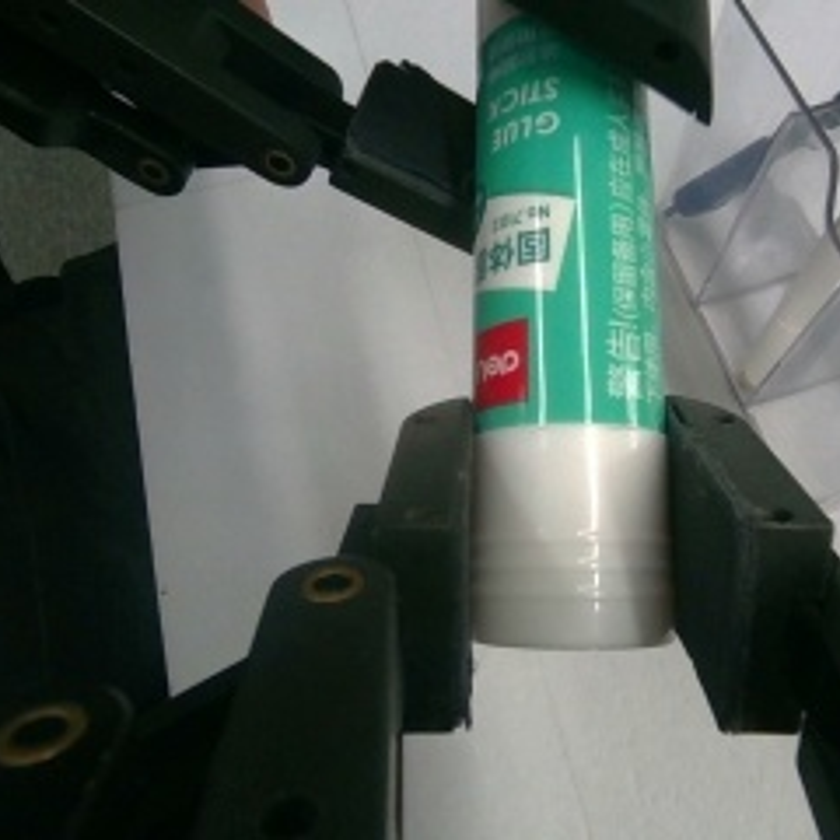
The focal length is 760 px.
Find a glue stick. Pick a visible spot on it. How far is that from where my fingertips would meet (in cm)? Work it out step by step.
Where the fingertips would meet: at (559, 463), depth ≈ 11.2 cm
Glue stick: at (568, 264), depth ≈ 9.3 cm
Forward = object depth - fingertip depth = 9.3 - 11.2 = -1.9 cm
Right of the fingertips ≈ 0.0 cm
Down from the fingertips ≈ -2.5 cm
Total distance = sqrt(forward^2 + right^2 + down^2) = sqrt((-1.9)^2 + 0.0^2 + (-2.5)^2) = 3.1 cm
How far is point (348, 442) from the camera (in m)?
0.254
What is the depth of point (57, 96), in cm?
11.3
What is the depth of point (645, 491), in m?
0.092
